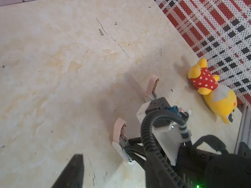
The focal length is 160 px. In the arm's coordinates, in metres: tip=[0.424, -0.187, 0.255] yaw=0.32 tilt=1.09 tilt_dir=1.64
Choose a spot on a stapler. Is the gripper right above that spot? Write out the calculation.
Stapler: pixel (119, 132)
Going straight down, the gripper lands at: (52, 176)
Offset right in the picture ~ 0.119 m
Offset up in the picture ~ 0.075 m
Picture right, in the arm's axes = (cos(yaw), sin(yaw)) = (cos(0.32), sin(0.32)) = (0.949, 0.315)
Picture up, in the arm's axes = (-sin(yaw), cos(yaw)) = (-0.315, 0.949)
Move = offset right * picture right + offset up * picture up = 0.119 * (0.949, 0.315) + 0.075 * (-0.315, 0.949) = (0.089, 0.109) m
Target = tip + move = (0.424, -0.187) + (0.089, 0.109) = (0.513, -0.078) m
Length of the move = sqrt(0.089**2 + 0.109**2) = 0.141 m
Lined up (within 0.02 m)? 0.141 >= 0.02, so no
